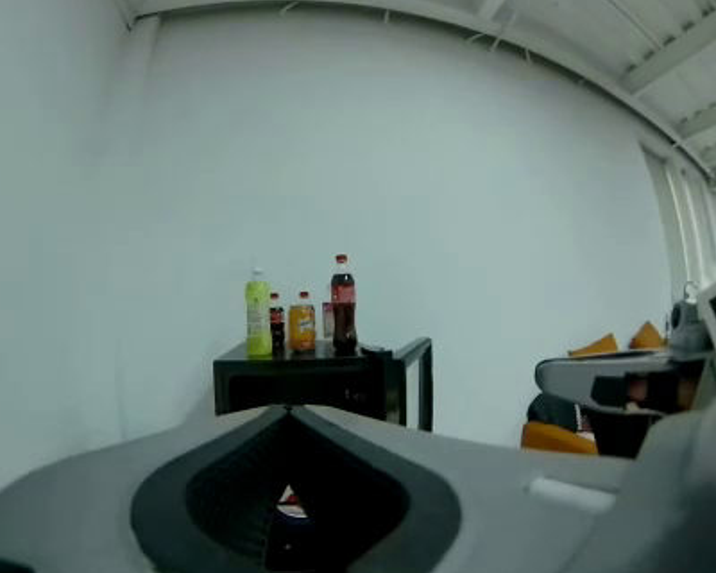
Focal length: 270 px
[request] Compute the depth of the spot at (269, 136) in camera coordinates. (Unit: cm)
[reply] The spot at (269, 136) sits about 98.7 centimetres away.
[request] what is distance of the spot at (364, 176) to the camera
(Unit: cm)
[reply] I'd estimate 108.9 centimetres.
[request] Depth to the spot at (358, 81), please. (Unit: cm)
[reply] Estimated at 113.6 centimetres.
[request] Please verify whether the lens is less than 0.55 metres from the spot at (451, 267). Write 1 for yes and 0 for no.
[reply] 0
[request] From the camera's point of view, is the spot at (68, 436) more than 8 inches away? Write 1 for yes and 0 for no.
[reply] 1
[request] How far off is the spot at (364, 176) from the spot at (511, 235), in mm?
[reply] Straight line: 770 millimetres.
